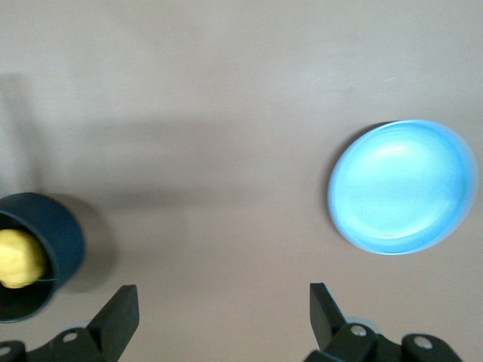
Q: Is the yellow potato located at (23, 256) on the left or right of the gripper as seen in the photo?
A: left
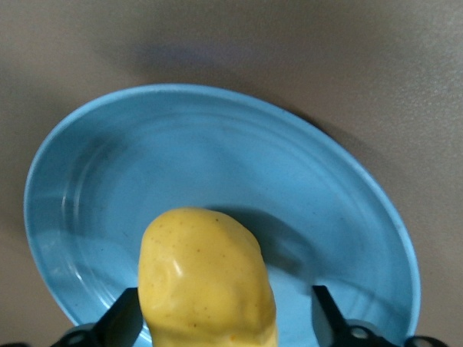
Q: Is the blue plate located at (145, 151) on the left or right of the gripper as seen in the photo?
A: left
